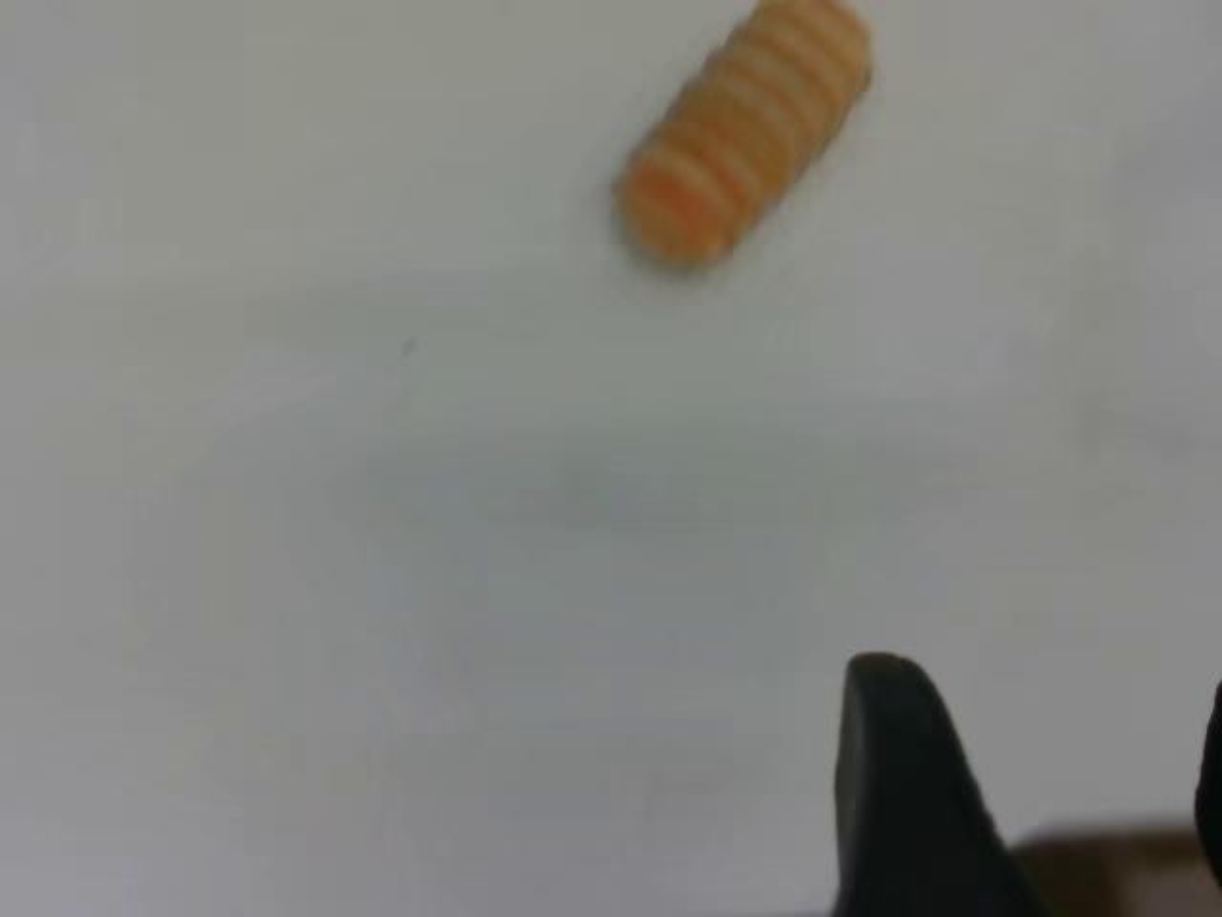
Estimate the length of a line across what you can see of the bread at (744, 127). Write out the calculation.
Physical span ≈ 6.2 cm
Edges: (690, 81), (799, 175)
Span in the image = √((799 − 690)² + (175 − 81)²) = 144 px
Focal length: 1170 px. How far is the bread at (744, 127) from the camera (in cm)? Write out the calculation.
Distance = focal length × physical span / span in the image = 1170 × 6.2 / 144 = 50.4 cm
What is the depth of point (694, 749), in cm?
42.7
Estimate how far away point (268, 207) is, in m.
0.521
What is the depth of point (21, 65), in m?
0.556
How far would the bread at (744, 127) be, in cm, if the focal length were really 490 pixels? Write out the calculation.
Distance = focal length × physical span / span in the image = 490 × 6.2 / 144 = 21.1 cm
